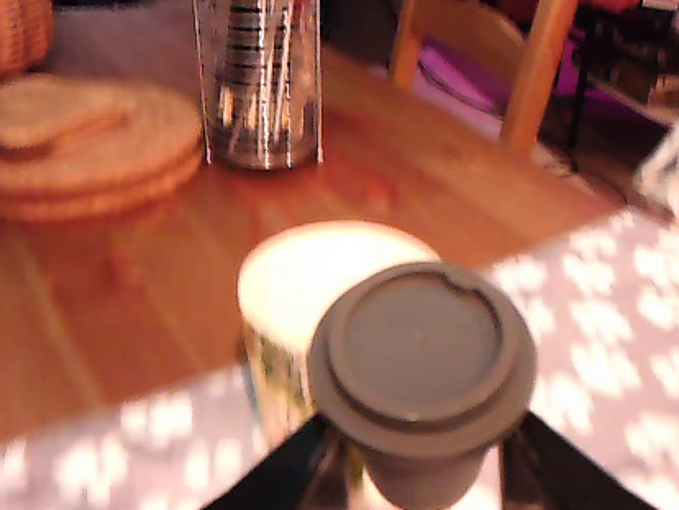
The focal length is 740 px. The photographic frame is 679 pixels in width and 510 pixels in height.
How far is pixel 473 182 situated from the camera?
548mm

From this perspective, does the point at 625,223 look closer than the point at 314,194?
Yes

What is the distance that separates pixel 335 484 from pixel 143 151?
1.443 ft

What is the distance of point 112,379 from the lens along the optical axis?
0.36m

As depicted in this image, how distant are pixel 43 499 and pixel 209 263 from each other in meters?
0.18

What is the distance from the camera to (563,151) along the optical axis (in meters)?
2.52

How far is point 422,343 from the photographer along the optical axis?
112 millimetres

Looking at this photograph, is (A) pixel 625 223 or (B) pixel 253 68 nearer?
(A) pixel 625 223

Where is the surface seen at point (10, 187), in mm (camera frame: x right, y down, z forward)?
(-205, -42, 480)

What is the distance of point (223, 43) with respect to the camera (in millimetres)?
518

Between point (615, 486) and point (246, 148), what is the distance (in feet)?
1.55

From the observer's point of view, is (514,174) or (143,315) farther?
(514,174)

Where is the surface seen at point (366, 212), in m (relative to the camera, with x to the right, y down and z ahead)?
(0.019, -0.030, 0.510)

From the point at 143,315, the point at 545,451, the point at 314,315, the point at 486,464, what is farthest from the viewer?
the point at 143,315

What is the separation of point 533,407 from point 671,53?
208.3 centimetres

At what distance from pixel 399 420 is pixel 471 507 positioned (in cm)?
20.9

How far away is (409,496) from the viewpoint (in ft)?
0.43

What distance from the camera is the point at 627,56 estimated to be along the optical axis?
7.548 ft

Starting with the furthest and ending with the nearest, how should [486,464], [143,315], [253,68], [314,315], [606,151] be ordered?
[606,151]
[253,68]
[143,315]
[314,315]
[486,464]

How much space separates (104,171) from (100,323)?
0.13 metres

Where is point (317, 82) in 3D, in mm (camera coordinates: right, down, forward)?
(-16, -129, 558)

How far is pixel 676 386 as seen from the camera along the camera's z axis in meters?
0.35

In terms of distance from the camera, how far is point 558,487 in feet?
0.30
